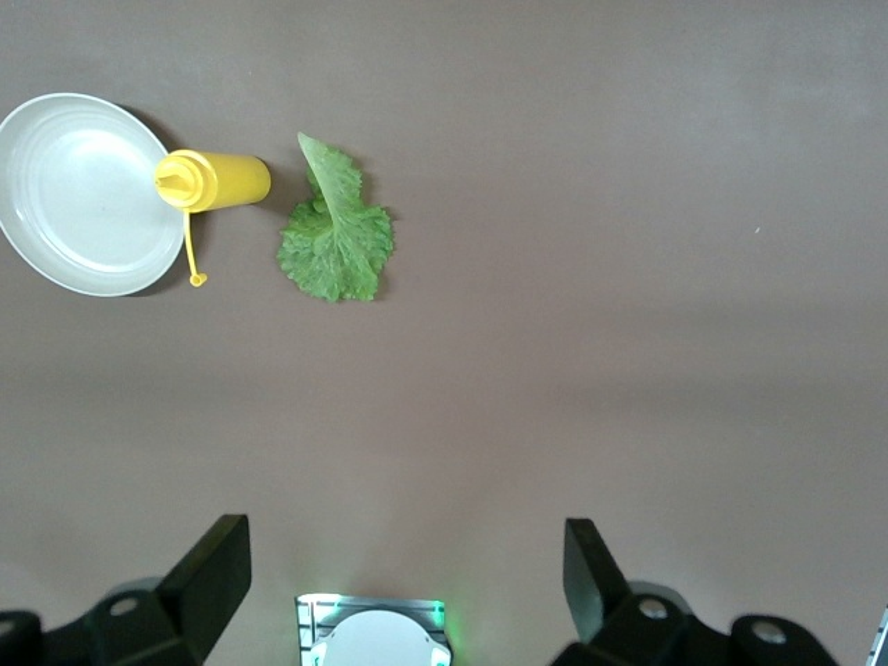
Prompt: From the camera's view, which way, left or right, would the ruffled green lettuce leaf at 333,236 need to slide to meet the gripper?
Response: right

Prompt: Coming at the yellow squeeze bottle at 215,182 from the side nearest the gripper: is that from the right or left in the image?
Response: right

